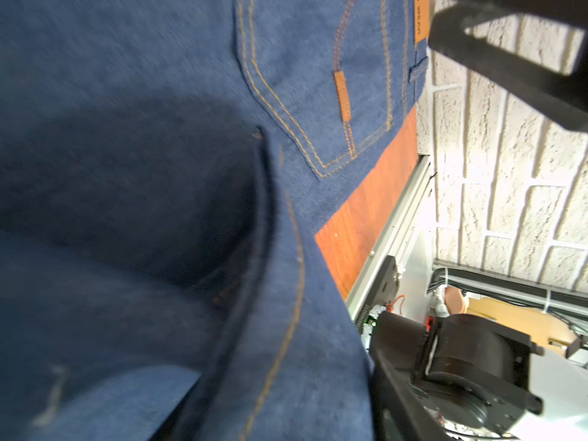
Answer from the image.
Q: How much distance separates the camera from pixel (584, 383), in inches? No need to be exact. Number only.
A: 7
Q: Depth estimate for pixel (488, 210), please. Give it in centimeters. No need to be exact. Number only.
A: 46
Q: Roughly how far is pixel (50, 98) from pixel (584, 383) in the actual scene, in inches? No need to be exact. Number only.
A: 13
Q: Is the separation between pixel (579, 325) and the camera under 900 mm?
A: Yes.
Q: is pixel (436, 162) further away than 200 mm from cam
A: Yes.
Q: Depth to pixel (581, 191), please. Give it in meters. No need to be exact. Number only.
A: 0.37
